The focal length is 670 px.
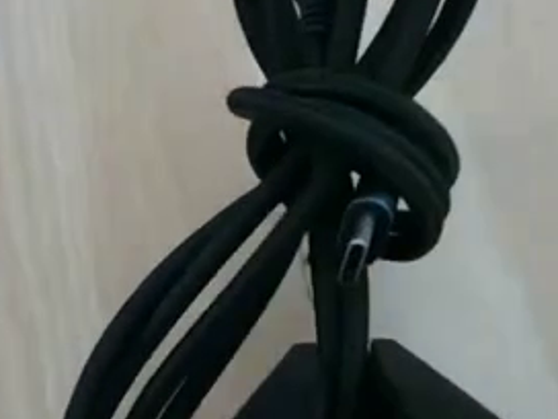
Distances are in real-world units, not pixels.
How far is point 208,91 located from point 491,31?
7.6cm

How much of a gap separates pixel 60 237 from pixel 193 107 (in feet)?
0.155

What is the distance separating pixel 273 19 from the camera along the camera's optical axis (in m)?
0.106

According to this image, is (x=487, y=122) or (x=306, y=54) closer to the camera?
(x=306, y=54)

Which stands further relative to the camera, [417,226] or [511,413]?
[511,413]

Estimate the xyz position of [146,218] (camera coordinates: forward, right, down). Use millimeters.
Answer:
(161, -32, 2)

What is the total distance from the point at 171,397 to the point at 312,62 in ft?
0.190

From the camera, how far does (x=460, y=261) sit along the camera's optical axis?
15.1 centimetres

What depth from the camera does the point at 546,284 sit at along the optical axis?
0.485ft

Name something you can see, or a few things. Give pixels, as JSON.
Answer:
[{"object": "knotted black USB-C cable", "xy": [327, 128]}]

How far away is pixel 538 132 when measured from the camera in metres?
0.164

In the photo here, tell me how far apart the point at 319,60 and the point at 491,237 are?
7.2cm

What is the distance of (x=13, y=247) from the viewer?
0.528ft

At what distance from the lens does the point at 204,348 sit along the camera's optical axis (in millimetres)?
106

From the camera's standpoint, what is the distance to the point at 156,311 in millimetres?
107

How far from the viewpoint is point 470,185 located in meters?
0.159

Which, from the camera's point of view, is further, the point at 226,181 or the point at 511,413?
the point at 226,181

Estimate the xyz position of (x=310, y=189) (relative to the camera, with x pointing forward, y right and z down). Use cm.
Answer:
(10.2, 0.5, -0.3)
